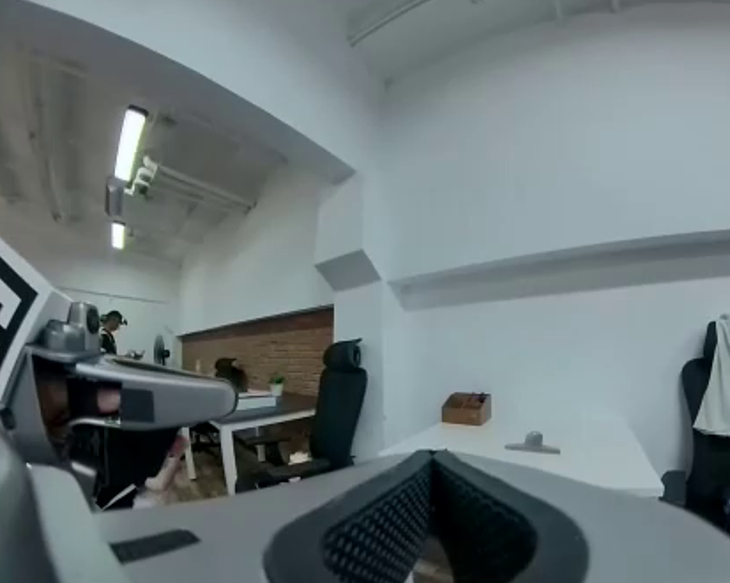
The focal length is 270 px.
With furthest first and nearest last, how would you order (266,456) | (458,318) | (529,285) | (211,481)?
1. (266,456)
2. (211,481)
3. (458,318)
4. (529,285)

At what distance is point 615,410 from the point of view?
0.709m

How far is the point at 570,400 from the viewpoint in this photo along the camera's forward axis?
0.855 meters

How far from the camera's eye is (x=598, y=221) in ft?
2.588

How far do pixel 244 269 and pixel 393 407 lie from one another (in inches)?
95.70

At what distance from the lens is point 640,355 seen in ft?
2.252

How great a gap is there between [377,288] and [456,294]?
17.02 inches

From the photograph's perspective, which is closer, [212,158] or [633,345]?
[633,345]

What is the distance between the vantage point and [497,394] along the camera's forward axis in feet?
3.561

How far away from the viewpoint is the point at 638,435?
615 millimetres

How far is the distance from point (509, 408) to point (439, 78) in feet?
6.912

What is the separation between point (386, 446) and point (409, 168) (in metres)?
1.569

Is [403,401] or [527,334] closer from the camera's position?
[527,334]

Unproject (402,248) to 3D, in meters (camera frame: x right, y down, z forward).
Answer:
(0.197, -0.238, 1.448)

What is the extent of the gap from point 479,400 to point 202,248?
205.71 inches

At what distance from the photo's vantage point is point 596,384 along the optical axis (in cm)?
79.2

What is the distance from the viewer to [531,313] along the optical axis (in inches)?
41.39

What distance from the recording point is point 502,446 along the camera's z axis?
718 millimetres

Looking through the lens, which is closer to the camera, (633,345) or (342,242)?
(633,345)

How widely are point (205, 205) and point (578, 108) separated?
4.301m

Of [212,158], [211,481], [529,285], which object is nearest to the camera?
[529,285]

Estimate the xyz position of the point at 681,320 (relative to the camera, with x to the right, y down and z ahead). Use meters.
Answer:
(1.225, 0.077, 0.588)

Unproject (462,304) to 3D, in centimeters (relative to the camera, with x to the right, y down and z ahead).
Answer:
(49.5, 6.3, 130.4)
